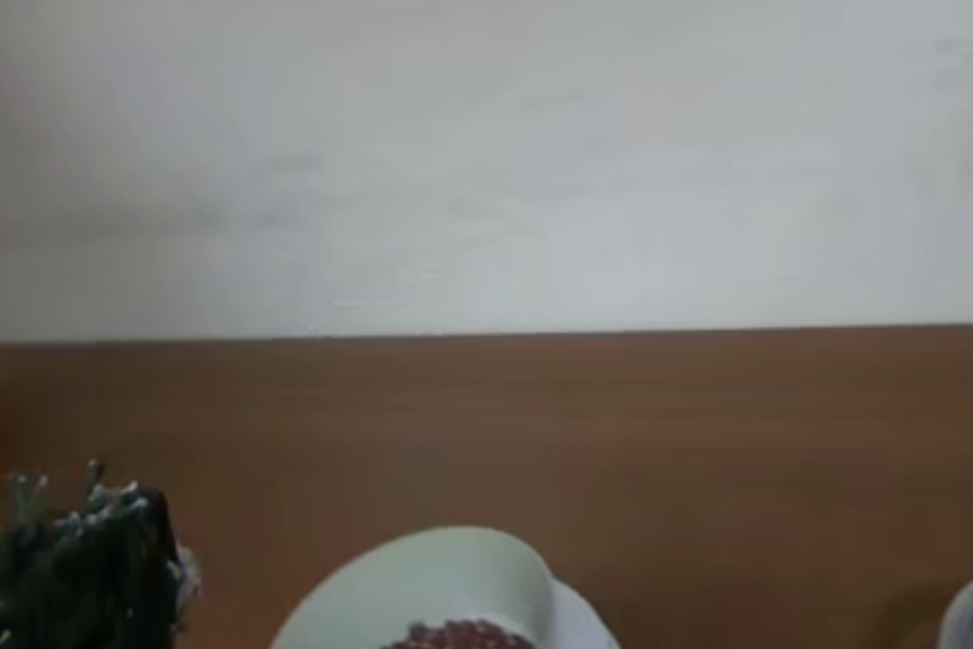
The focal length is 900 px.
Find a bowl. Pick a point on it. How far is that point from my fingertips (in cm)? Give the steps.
Where the fingertips would meet: at (614, 539), depth ≈ 9.5 cm
Bowl: at (449, 573), depth ≈ 41.3 cm
Forward = object depth - fingertip depth = 41.3 - 9.5 = 31.8 cm
Right of the fingertips ≈ -7.7 cm
Down from the fingertips ≈ 13.3 cm
Straight-line distance = sqrt(forward^2 + right^2 + down^2) = sqrt(31.8^2 + (-7.7)^2 + 13.3^2) = 35.3 cm
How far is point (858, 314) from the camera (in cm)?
67.0
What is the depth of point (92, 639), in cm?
8.1
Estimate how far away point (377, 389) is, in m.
0.726
